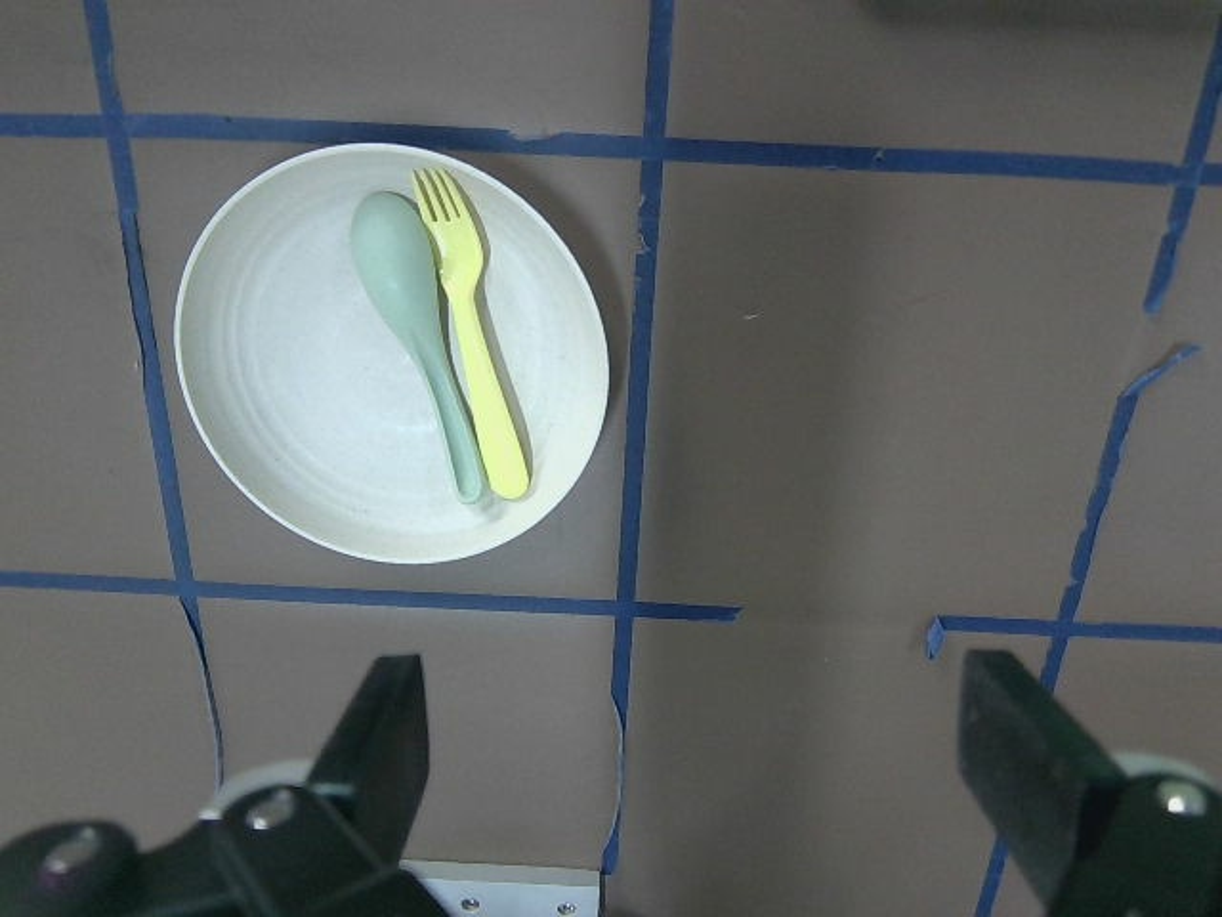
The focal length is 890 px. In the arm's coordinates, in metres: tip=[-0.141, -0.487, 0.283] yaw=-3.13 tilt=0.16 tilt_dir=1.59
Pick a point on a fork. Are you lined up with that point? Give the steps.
Fork: pixel (447, 218)
Spot straight below the gripper: (662, 320)
Gap right in the image: about -0.094 m
Gap up in the image: about 0.051 m
Image right, in the arm's axes = (cos(yaw), sin(yaw)) = (cos(-3.13), sin(-3.13)) = (-1.000, -0.012)
Image up, in the arm's axes = (-sin(yaw), cos(yaw)) = (0.012, -1.000)
Move = gap right * image right + gap up * image up = -0.094 * (-1.000, -0.012) + 0.051 * (0.012, -1.000) = (0.095, -0.050) m
Goal = tip + move = (-0.141, -0.487) + (0.095, -0.050) = (-0.046, -0.537) m
Distance to move = sqrt(0.095^2 + (-0.050)^2) = 0.107 m
Lined up (within 0.02 m)? 0.107 >= 0.02, so no
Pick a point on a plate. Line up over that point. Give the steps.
Plate: pixel (308, 400)
Spot straight below the gripper: (662, 320)
Gap right in the image: about -0.174 m
Gap up in the image: about -0.035 m
Image right, in the arm's axes = (cos(yaw), sin(yaw)) = (cos(-3.13), sin(-3.13)) = (-1.000, -0.012)
Image up, in the arm's axes = (-sin(yaw), cos(yaw)) = (0.012, -1.000)
Move = gap right * image right + gap up * image up = -0.174 * (-1.000, -0.012) + (-0.035) * (0.012, -1.000) = (0.174, 0.037) m
Goal = tip + move = (-0.141, -0.487) + (0.174, 0.037) = (0.033, -0.450) m
Distance to move = sqrt(0.174^2 + 0.037^2) = 0.178 m
Lined up to begin with (within 0.02 m)? 0.178 >= 0.02, so no
